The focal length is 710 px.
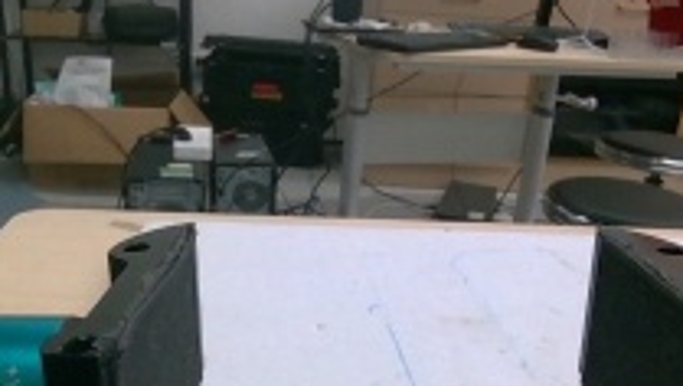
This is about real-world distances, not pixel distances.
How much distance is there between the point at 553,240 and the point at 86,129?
2172 millimetres

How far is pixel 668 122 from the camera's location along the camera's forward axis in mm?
2900

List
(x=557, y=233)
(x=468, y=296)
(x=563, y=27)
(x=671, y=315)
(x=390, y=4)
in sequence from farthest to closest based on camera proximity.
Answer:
(x=390, y=4) → (x=563, y=27) → (x=557, y=233) → (x=468, y=296) → (x=671, y=315)

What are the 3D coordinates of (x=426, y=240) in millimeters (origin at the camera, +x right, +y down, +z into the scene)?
(54, 30, 453)

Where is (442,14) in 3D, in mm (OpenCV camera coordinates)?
(363, -639, 2619)

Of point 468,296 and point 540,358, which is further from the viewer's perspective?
point 468,296

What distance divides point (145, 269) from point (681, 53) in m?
1.83

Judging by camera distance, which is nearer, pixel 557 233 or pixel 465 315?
pixel 465 315

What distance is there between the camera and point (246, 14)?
308.4 cm

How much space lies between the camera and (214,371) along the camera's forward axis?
0.29 metres

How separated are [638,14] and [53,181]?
1.93m

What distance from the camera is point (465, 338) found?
32.9 cm

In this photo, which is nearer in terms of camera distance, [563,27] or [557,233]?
[557,233]

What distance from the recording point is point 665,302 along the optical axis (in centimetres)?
8.4

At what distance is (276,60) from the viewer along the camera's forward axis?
2787 mm

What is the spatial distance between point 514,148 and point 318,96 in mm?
918

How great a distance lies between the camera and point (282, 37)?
10.243ft

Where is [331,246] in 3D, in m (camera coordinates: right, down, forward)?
(-0.006, 0.033, 0.428)

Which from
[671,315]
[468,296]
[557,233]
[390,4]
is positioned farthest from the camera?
[390,4]

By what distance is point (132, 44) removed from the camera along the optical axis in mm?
2860

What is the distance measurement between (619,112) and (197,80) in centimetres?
170.3

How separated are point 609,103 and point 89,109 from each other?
1973 millimetres

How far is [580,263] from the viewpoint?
0.43m
